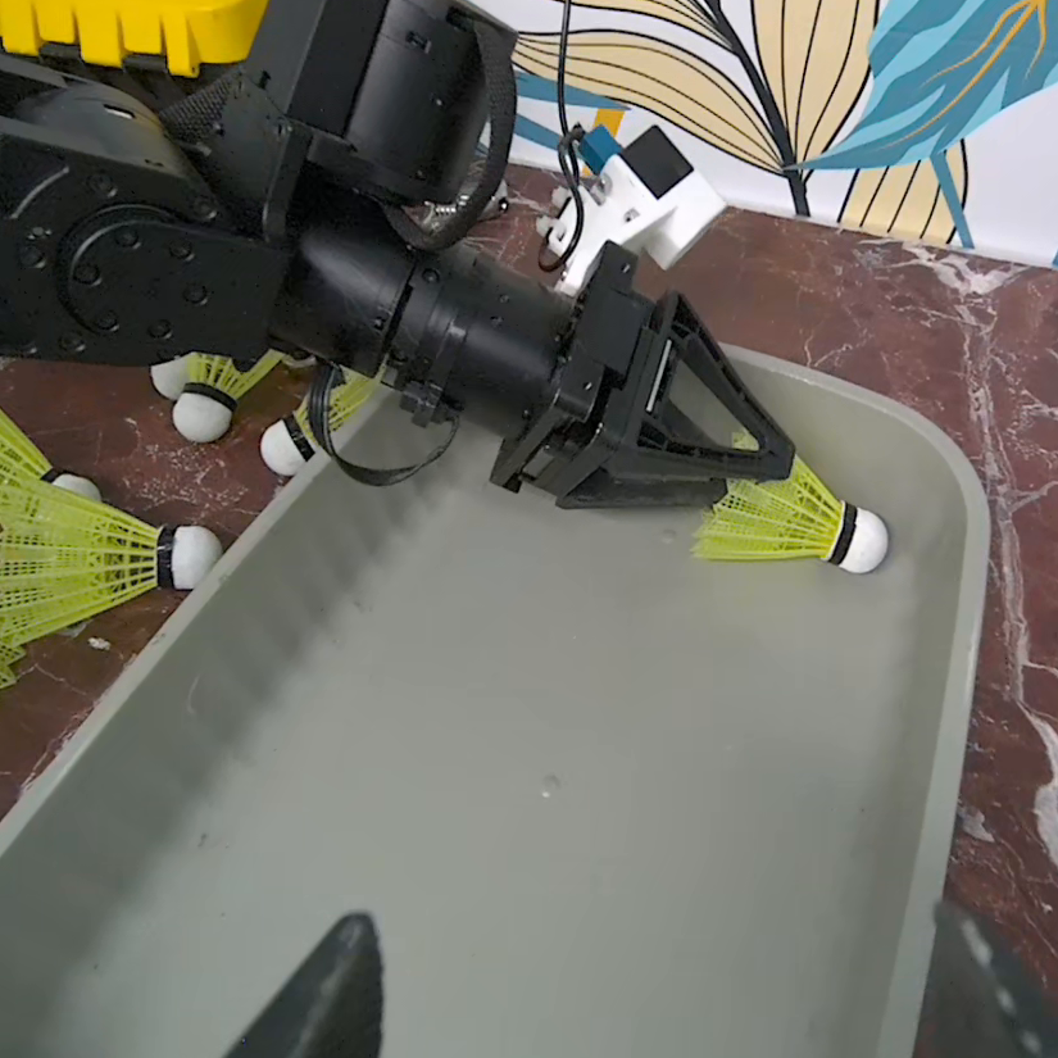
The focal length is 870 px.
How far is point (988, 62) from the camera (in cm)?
50.3
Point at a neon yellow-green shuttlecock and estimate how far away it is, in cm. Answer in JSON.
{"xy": [788, 521], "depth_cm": 36.3}
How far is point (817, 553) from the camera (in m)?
0.37
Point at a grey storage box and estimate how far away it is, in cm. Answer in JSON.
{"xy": [507, 836], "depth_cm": 31.0}
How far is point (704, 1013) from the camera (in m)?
0.27
